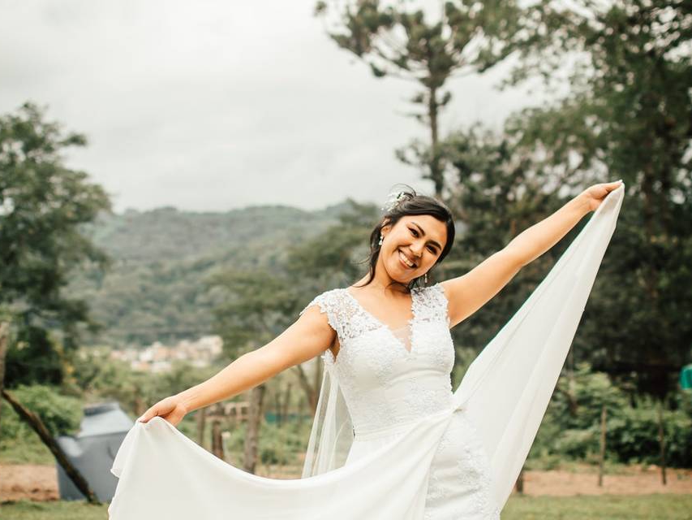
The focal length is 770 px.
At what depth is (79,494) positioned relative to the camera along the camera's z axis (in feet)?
30.0

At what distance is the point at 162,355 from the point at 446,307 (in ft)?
111

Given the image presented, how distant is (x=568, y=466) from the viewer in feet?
43.0

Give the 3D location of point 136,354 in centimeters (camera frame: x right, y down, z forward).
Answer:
(-980, 442, 3589)

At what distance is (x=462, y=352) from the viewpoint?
1893cm

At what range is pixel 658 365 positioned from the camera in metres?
16.5

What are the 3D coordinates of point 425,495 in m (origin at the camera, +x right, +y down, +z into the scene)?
(0.25, 0.73, 2.38)

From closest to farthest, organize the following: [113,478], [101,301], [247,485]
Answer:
[247,485], [113,478], [101,301]

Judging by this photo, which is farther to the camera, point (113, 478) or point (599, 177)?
point (599, 177)

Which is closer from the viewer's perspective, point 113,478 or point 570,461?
point 113,478

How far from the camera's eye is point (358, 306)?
2.50 m

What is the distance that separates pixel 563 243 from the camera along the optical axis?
68.2 ft

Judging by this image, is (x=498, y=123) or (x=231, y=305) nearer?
(x=498, y=123)

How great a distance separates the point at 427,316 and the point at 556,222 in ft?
2.30

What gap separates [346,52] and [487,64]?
429 cm

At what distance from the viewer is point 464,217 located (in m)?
19.8

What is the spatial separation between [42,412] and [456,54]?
14560 mm

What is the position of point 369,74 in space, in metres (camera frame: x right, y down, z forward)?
(0.70, -5.53, 22.91)

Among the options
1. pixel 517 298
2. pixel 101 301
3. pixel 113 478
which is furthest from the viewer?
pixel 101 301

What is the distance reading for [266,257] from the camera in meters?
41.3

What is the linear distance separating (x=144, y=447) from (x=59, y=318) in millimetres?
20626

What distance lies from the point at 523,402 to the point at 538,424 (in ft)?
0.38

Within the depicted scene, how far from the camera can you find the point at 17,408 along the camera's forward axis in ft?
25.8
